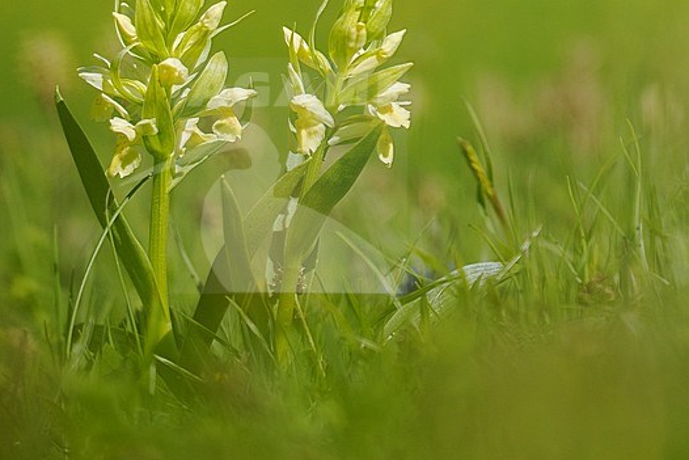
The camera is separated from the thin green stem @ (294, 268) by 42.2 centimeters.
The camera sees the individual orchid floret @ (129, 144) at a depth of 41.3 centimeters.
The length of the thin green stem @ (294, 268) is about 6.1 centimeters.
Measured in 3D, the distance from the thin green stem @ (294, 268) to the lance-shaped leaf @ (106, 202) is 5.4 centimeters.
